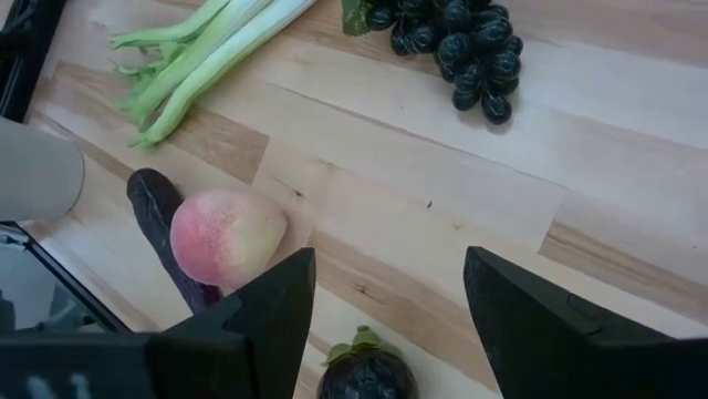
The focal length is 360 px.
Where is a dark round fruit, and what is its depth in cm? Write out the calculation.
Pixel: (495, 104)
Edges: (497, 93), (497, 124)
Size in pixels = 124 - 93 = 31 px
True size ~ 1.9 cm
Distance from the camera = focal length * true size / size in pixels = 360 * 1.9 / 31 = 22.1 cm
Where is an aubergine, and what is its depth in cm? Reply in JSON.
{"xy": [367, 375], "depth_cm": 21.0}
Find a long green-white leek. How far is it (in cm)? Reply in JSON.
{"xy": [183, 32], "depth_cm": 33.2}
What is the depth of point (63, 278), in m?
0.41
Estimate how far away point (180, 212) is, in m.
0.25
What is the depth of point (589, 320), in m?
0.06
